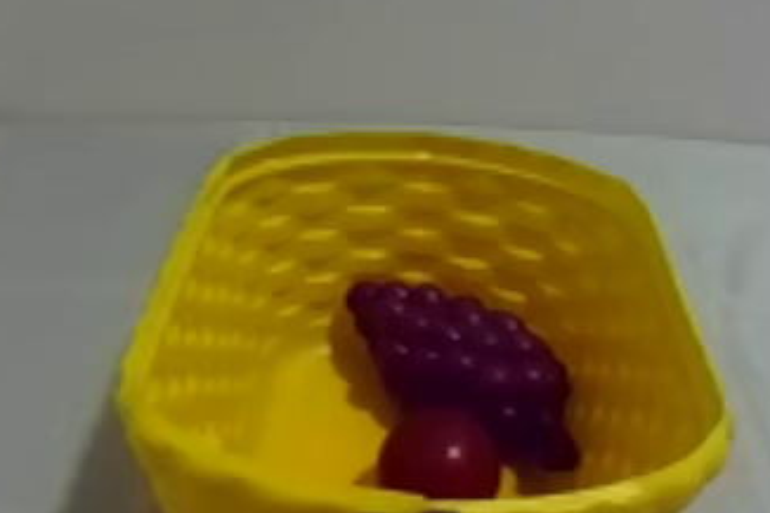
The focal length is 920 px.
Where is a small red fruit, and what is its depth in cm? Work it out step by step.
Pixel: (438, 452)
Opposite edges: (379, 453), (499, 453)
Size in pixels = 499 - 379 = 120 px
Real size ≈ 4.7 cm
Distance = focal length × real size / size in pixels = 920 × 4.7 / 120 = 36.0 cm
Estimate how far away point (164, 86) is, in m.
0.691
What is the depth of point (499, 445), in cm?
38.5
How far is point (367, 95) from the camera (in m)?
0.694
